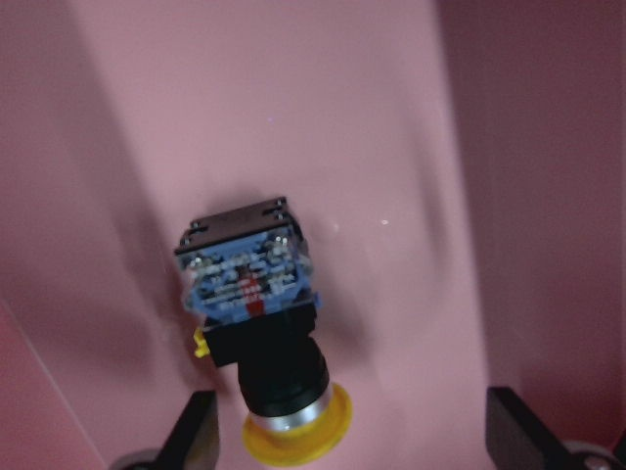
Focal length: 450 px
- depth from camera for the yellow cap at <303, 445>
(Unit: inches)
- 5.6 in
- How far sideways must you move the gripper to be aligned with the yellow cap at <303, 445>, in inches?
- left: 0.6 in
